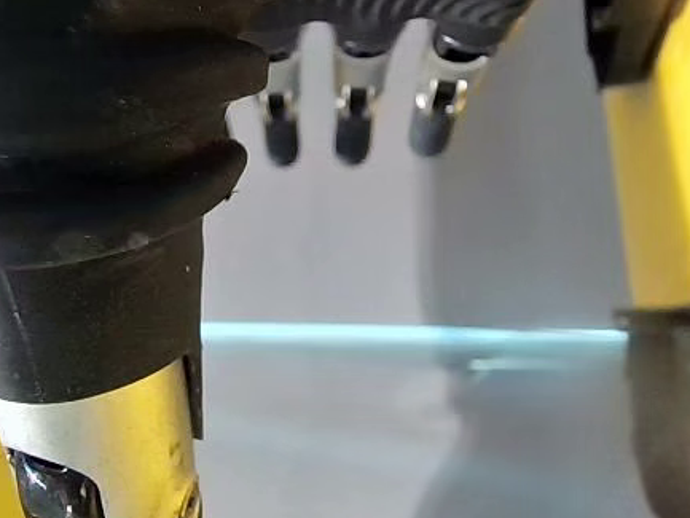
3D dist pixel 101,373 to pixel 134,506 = 28 mm
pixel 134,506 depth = 83 mm
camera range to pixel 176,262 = 69 mm
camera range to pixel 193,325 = 82 mm
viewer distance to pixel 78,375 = 69 mm
